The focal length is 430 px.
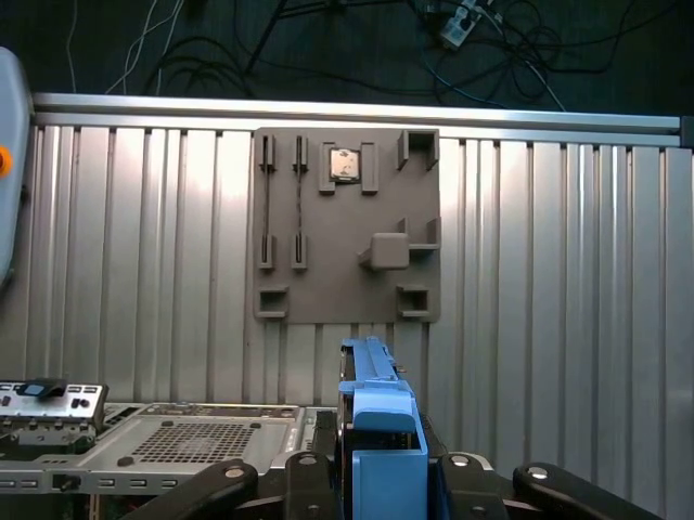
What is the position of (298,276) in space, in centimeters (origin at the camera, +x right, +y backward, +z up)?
(-5.3, -47.1, -1.2)

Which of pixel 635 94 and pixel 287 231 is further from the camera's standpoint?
pixel 635 94

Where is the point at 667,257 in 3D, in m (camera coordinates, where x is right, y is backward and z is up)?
(0.373, -0.494, 0.010)

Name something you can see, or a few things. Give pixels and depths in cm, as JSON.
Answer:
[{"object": "disk", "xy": [374, 417], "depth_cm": 11.6}, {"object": "grey slotted fixture plate", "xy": [347, 228], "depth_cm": 47.5}]

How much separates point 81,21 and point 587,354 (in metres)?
1.615

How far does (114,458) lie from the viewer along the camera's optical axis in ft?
1.051

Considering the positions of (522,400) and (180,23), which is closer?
(522,400)

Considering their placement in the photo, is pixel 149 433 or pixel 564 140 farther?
pixel 564 140

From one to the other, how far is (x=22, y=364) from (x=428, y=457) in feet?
1.703

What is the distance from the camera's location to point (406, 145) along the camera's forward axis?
0.443 metres

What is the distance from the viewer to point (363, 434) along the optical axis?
0.390ft

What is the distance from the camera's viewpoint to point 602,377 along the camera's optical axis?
486 mm

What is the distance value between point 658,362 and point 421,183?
1.124 ft

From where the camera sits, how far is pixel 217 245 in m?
0.479

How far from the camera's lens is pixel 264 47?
4.315 feet

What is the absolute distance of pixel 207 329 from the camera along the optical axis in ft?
1.556

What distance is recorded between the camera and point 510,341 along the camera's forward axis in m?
0.484

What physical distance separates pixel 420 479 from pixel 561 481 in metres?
0.034
